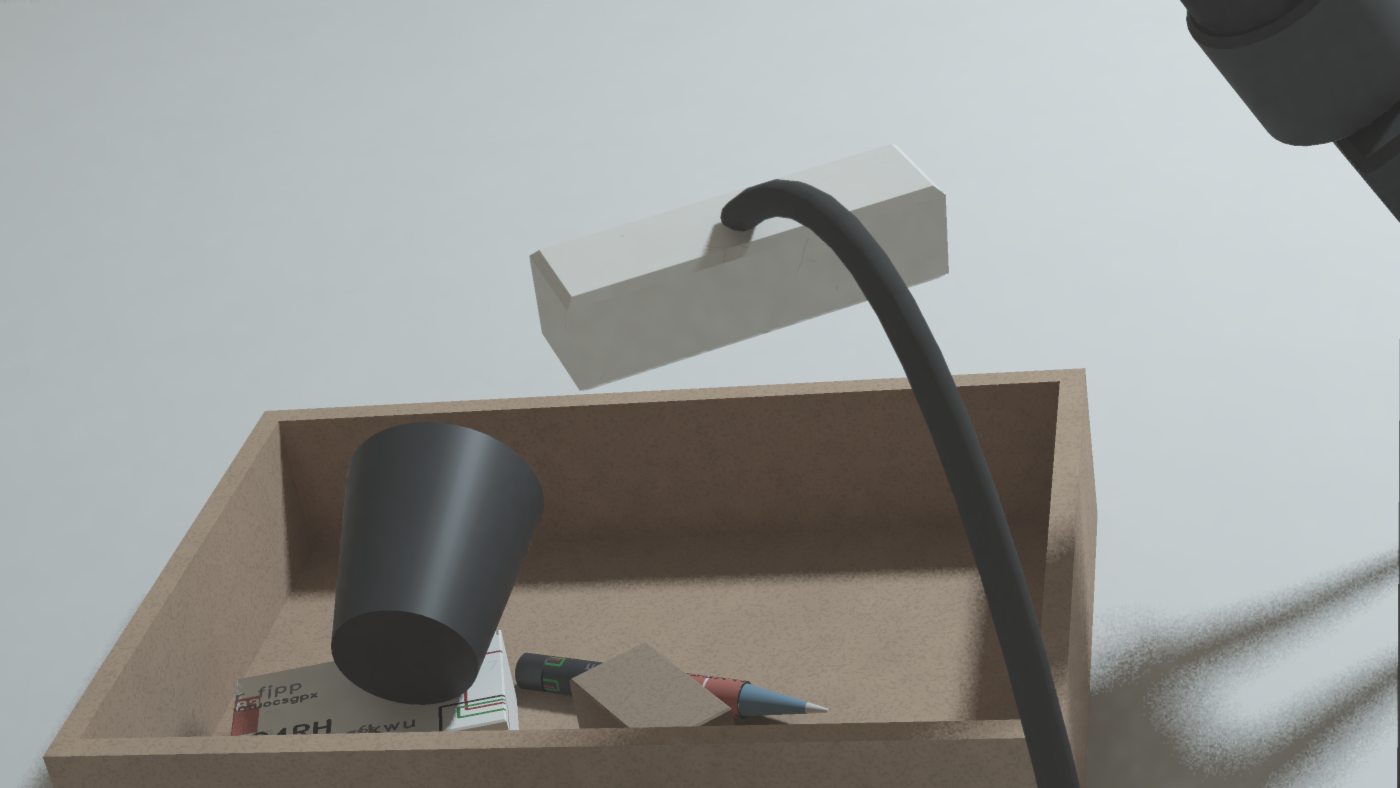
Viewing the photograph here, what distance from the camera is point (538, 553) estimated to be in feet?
3.650

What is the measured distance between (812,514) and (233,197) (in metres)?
0.621

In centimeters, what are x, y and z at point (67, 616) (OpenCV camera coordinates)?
(-29.9, 10.5, 113.3)

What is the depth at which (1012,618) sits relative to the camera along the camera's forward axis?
1.444 feet

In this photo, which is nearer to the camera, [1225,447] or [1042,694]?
[1042,694]

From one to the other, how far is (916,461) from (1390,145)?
11.01 inches

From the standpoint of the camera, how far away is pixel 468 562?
3.071 feet

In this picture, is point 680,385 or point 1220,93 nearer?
point 680,385

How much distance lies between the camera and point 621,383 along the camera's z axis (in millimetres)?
1254

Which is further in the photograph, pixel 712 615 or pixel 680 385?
pixel 680 385

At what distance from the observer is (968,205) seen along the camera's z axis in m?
1.381

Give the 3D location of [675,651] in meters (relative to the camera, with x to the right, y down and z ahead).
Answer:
(-0.010, 0.110, 1.026)

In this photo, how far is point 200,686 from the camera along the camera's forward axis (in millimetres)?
1014

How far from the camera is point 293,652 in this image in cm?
107.0

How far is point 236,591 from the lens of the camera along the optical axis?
105.5cm

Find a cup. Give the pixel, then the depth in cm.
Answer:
[428, 558], 92.9 cm

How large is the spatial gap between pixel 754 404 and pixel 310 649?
0.226 meters

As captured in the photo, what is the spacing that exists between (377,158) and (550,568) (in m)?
0.559
